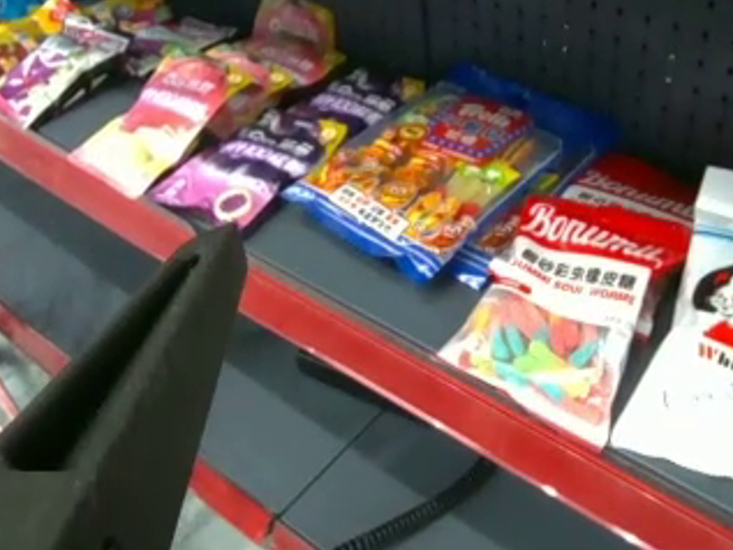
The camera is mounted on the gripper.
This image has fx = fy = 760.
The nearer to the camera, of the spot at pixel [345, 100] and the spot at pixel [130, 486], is the spot at pixel [130, 486].
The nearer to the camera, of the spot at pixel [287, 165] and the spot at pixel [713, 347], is the spot at pixel [713, 347].
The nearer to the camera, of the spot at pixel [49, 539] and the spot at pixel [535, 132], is the spot at pixel [49, 539].
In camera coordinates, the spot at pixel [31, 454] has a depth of 0.088 m.
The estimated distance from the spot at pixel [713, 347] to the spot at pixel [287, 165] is 0.395 m.
